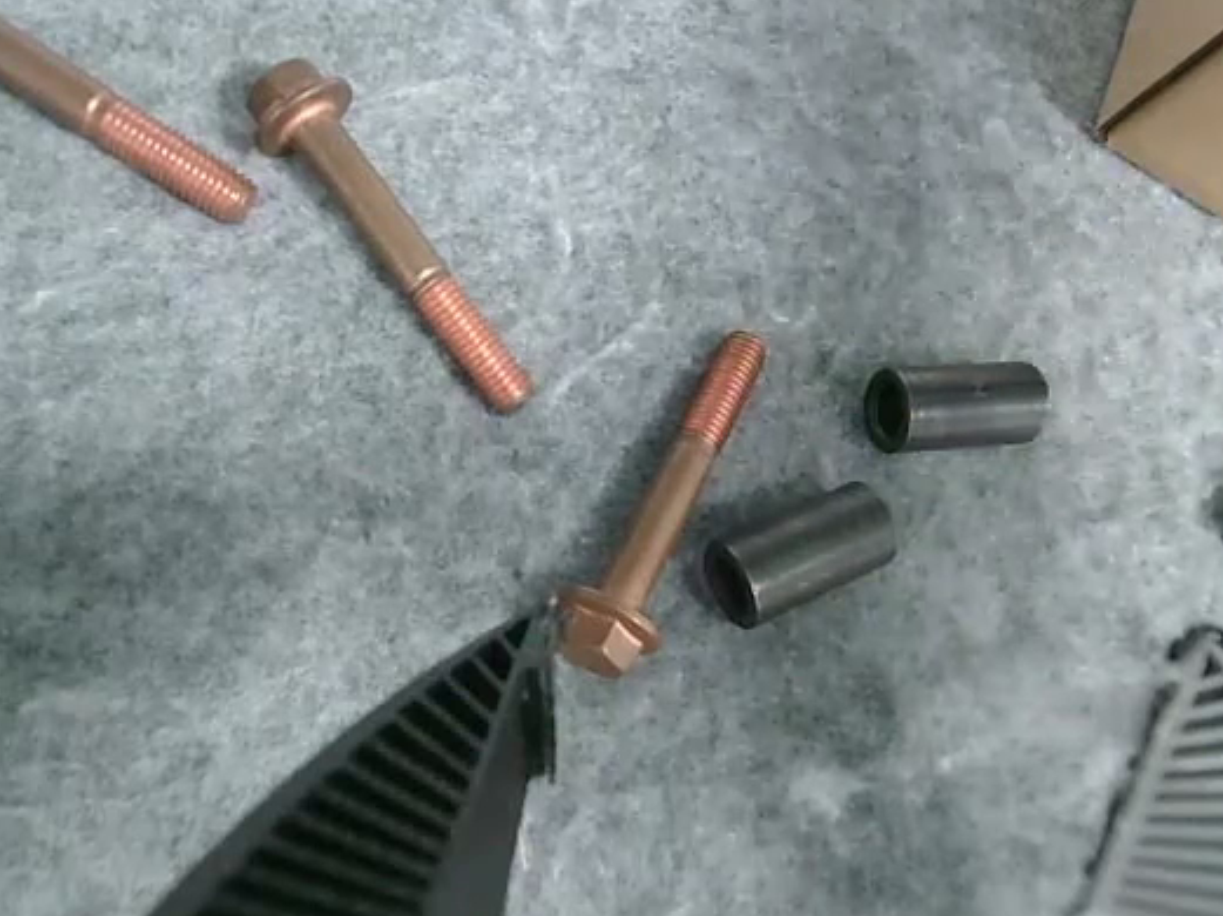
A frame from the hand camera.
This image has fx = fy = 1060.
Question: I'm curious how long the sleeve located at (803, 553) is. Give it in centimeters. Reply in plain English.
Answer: Physically, the sleeve located at (803, 553) is about 3.8 centimeters in length.

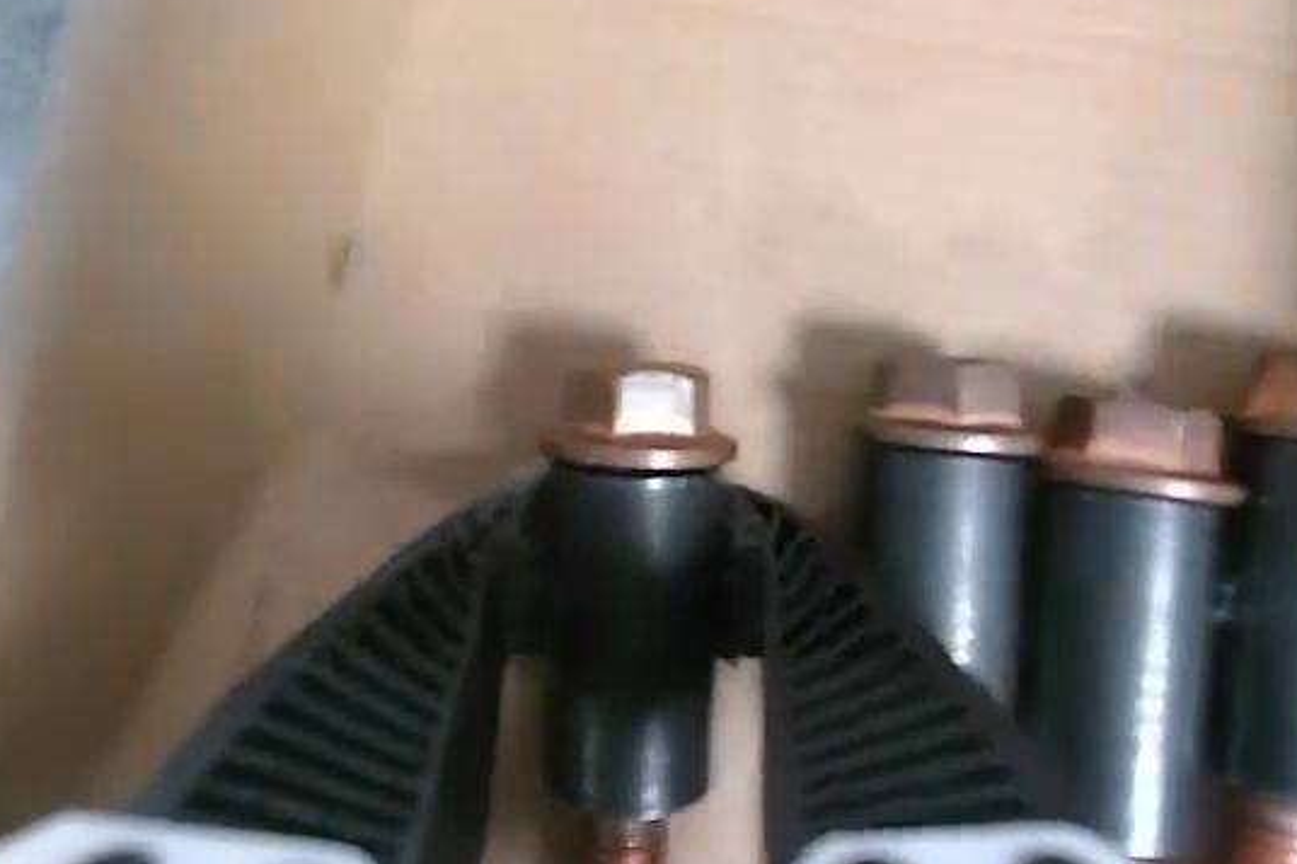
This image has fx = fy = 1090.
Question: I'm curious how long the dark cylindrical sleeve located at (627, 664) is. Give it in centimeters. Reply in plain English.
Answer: Physically, the dark cylindrical sleeve located at (627, 664) is about 3.2 centimeters in length.

